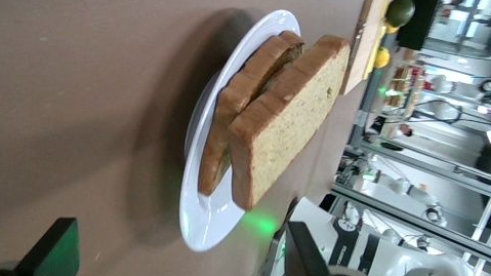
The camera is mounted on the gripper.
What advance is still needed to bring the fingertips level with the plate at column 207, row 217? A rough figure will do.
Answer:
19cm
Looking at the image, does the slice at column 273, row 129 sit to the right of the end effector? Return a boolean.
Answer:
true
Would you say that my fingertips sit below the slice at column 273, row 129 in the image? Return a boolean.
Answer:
true
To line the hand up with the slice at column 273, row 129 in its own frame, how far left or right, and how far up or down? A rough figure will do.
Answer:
right 6cm; up 3cm
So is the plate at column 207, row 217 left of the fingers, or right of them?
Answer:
right
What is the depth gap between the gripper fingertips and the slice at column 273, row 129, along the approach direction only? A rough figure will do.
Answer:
12cm
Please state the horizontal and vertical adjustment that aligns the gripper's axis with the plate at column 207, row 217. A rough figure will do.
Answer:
right 1cm; down 6cm
